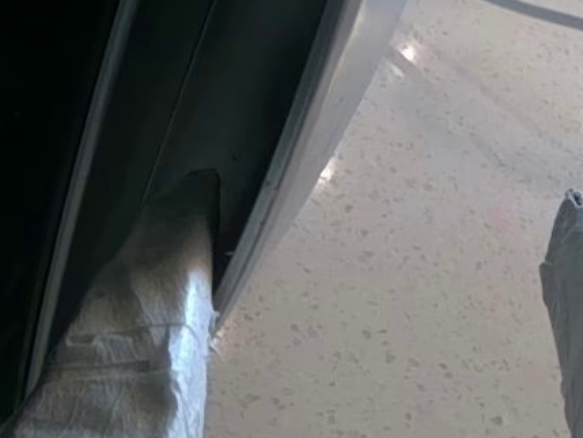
So how far away from us is the spot at 371,188 in this picture (m)? Just the number.
Answer: 0.380
From where this photo was taken, how far away is the spot at 446,335 (m)? Just the number.
Answer: 0.339
I want to know how far the spot at 321,365 is from the camera. Measure in m. Just the number.
Answer: 0.307
Find the distance between the spot at 461,397 and the spot at 341,275. Measure in m. Just the number.
Answer: 0.065
Taking the spot at 248,87 as the closer one, how much farther is the spot at 307,420 (m)? Just the number.
Answer: 0.164
Estimate how far the spot at 307,420 lies from the spot at 321,365 in the physical scene. Measure in m. Just the number.
Answer: 0.024
If I'm looking through this camera, how far away is the spot at 341,275 (m)? Just the number.
Answer: 0.340
